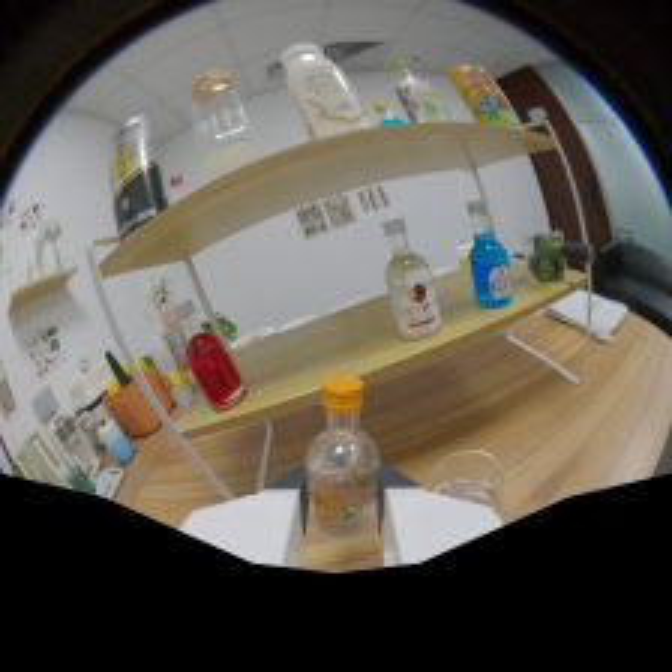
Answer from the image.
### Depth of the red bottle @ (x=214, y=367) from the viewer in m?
roughly 0.201 m

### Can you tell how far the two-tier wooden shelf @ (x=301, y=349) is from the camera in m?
roughly 0.288 m

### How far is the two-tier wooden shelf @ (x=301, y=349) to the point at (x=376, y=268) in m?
roughly 1.834 m

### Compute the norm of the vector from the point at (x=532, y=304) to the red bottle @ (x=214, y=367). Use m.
roughly 0.288 m

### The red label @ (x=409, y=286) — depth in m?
roughly 0.193 m

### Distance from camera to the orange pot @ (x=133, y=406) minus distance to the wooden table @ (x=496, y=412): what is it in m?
roughly 0.217 m

